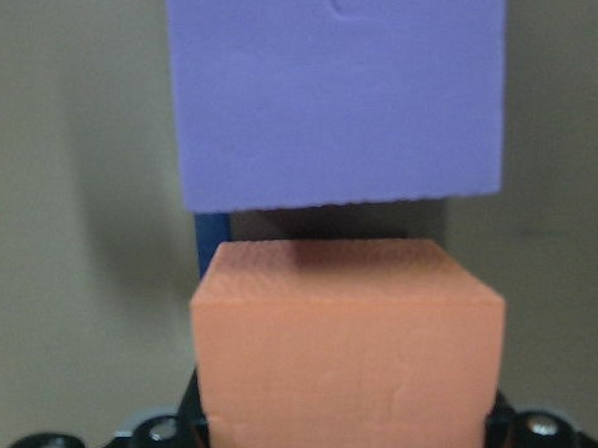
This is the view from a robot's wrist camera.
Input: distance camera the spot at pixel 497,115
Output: 96 mm
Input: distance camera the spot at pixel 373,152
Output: 97 mm
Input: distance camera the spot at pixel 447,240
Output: 163 mm
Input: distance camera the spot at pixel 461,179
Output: 98 mm
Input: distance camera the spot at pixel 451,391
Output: 111 mm
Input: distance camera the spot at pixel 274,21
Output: 94 mm
